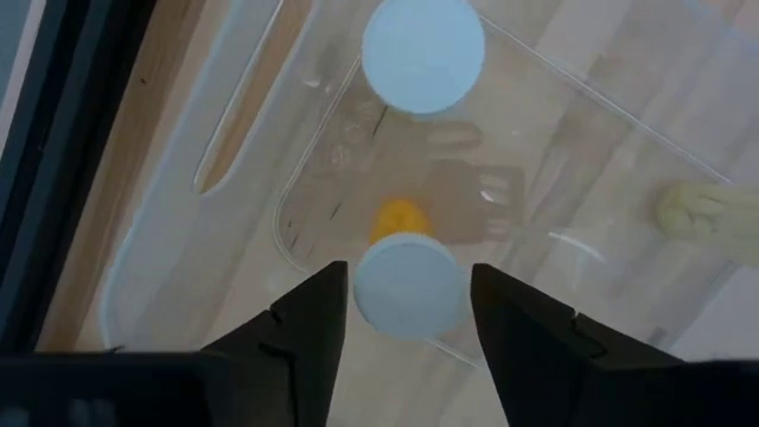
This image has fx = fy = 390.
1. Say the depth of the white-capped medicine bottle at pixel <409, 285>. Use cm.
8.8 cm
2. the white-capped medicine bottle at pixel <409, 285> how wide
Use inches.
0.9 in
